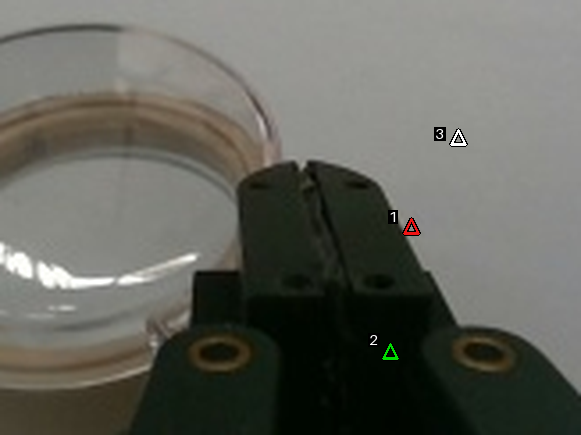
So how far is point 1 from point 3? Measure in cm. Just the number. 5.6
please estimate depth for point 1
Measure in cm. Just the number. 27.7
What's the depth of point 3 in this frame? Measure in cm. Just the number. 31.3
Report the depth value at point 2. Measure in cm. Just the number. 8.2
